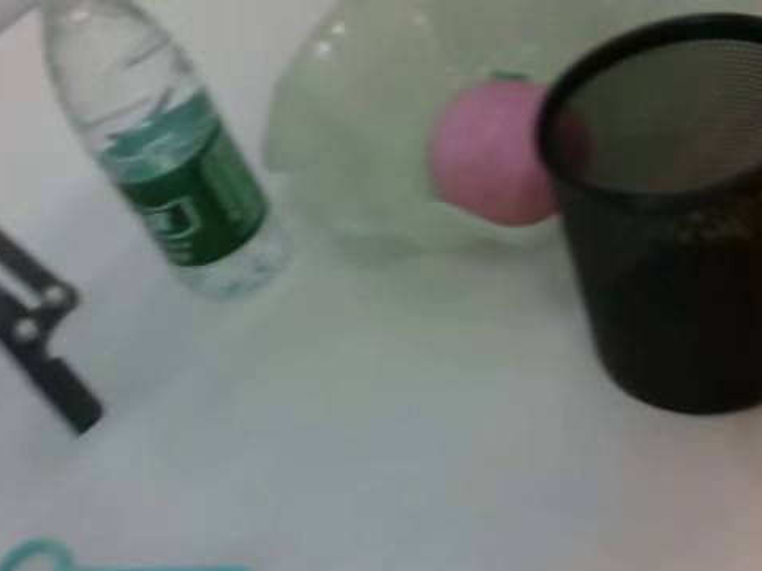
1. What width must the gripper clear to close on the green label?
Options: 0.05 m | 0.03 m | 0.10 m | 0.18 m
0.05 m
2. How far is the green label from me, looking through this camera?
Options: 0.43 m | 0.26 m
0.43 m
